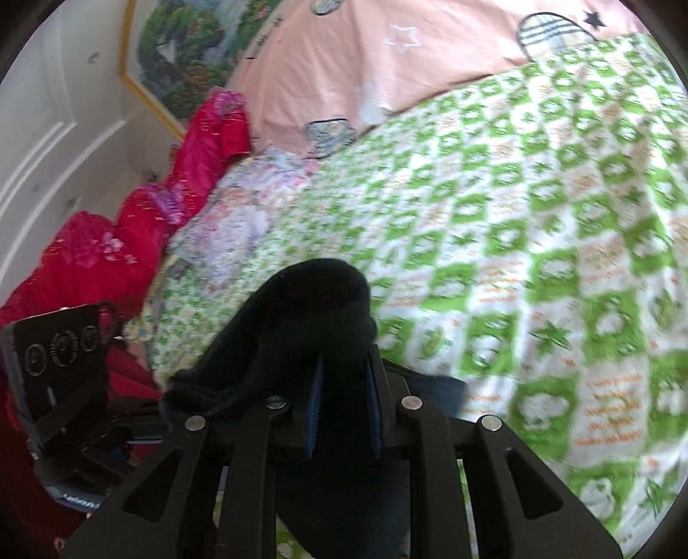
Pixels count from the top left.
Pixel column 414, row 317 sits twenty centimetres from the camera.
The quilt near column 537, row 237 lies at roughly sixteen centimetres from the camera.
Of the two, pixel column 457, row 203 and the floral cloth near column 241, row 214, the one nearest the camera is pixel column 457, row 203.
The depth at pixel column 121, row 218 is fifty-one centimetres.
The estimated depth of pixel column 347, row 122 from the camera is fifty-one centimetres.
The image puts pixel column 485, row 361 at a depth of fourteen centimetres.
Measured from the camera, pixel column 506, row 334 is fourteen centimetres away.
